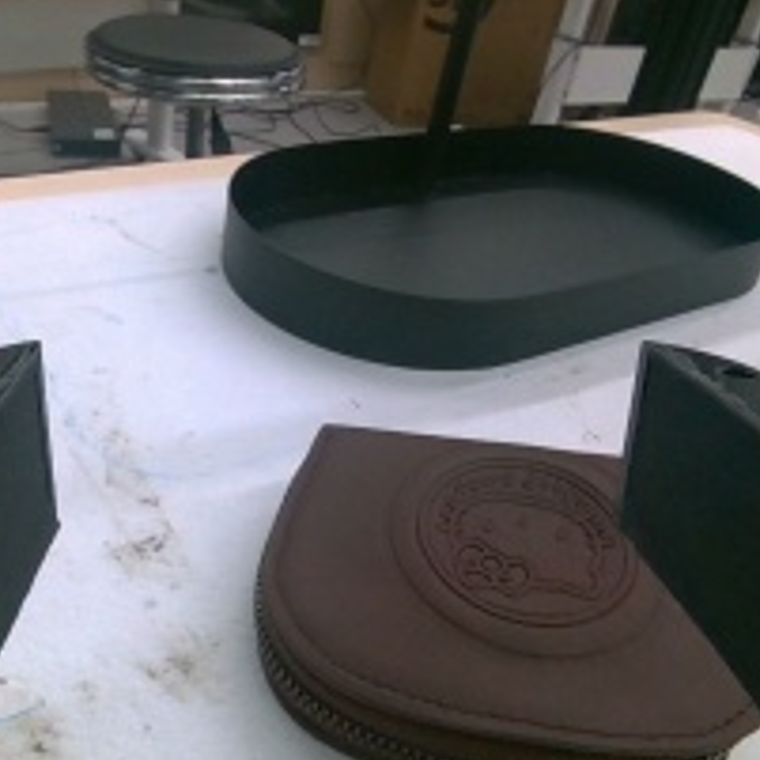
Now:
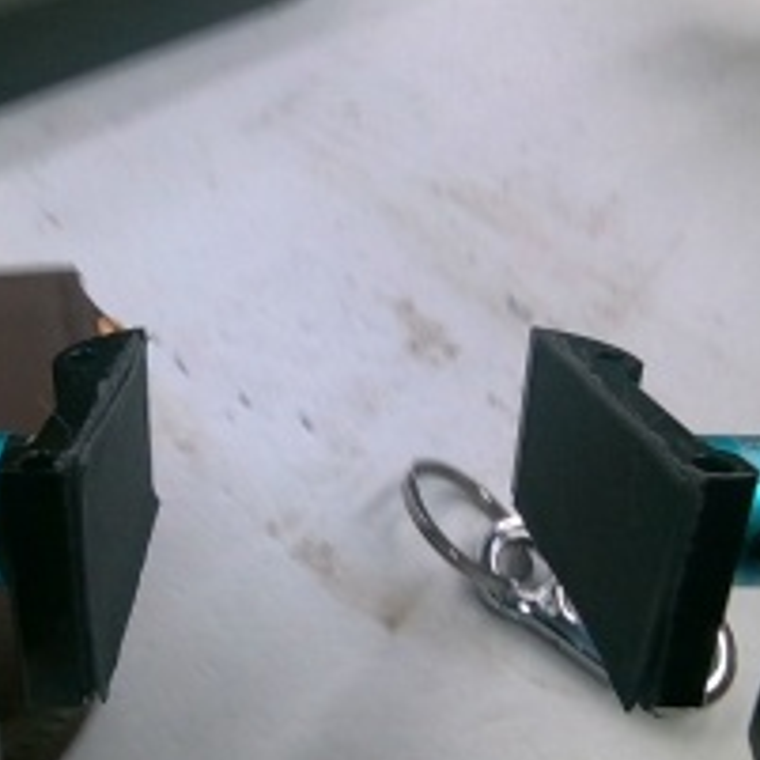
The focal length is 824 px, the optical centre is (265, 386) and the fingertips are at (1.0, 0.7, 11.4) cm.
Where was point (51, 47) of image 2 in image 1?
[579, 317]
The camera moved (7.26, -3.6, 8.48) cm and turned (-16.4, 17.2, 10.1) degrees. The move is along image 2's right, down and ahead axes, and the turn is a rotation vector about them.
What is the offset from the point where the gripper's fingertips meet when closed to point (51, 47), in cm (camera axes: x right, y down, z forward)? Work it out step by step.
Same point in image 1: (579, 317)
Lens distortion: small
With the camera's turn undone = (579, 317) rotated by (16.4, -17.2, -10.1) degrees = (292, 45)
Parallax in x = 292 - 51 = 241 px
Pixels from centre = 292 - 265 = 27 px
Depth = (focal length · move right - pixels from centre · move ahead) / parallax = (824 · 7.26 - 27 · 8.48) / 241 = (5982.24 - 228.96) / 241 = 5753.28 / 241 = 23.9 cm
Right of the camera = (x - centre x) · depth / focal length = (51 - 265) · 23.9 / 824 = -6.2 cm
Down from the camera = (y - centre y) · depth / focal length = (47 - 386) · 23.9 / 824 = -9.8 cm
Offset = (right, down, depth) - fingertips = (-6.2, -9.8, 23.9) - (1.0, 0.7, 11.4) = (-7.2, -10.5, 12.5) cm
Between the fingers? no
